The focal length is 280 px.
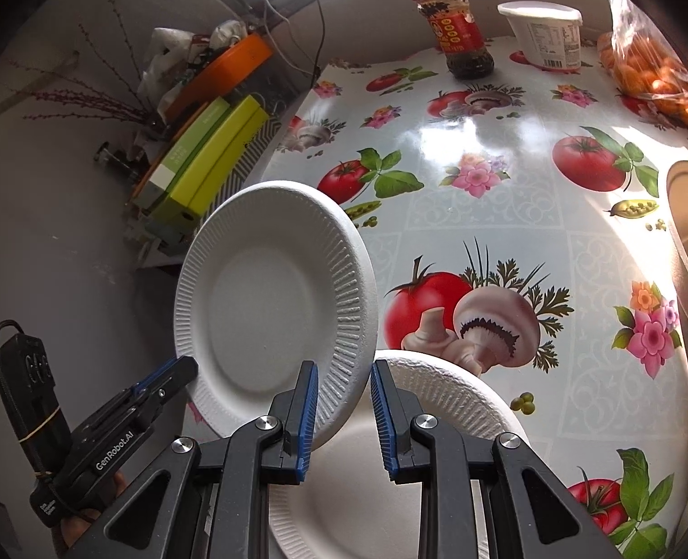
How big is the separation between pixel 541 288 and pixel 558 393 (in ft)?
0.205

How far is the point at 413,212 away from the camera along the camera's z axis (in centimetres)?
21.4

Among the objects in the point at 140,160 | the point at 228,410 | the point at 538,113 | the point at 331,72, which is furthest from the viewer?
the point at 140,160

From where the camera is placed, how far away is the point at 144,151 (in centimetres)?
66.5

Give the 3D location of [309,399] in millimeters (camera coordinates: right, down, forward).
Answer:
(-12, 43, 94)

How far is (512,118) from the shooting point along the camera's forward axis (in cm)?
20.0

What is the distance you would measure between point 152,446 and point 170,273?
2.256 feet

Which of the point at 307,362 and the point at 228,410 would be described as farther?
the point at 228,410

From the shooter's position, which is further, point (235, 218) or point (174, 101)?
point (174, 101)

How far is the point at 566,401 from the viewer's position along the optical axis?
0.328 ft

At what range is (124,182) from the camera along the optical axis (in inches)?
28.93

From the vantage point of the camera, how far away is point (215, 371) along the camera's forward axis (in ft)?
0.586

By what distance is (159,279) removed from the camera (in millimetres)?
890

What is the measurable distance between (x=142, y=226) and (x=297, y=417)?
95.6cm

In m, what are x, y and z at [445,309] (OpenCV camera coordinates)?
(0.064, 0.018, 0.165)

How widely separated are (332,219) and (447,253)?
0.090 meters

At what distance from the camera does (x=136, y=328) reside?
80.1 cm

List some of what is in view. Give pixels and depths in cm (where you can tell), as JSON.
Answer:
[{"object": "red-labelled jar", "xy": [459, 34]}, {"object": "table", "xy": [497, 207], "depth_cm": 17.5}]
